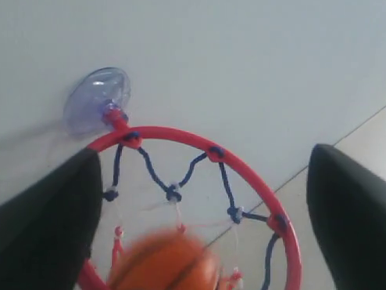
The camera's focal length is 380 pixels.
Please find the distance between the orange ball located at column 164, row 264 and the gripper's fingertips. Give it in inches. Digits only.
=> 2
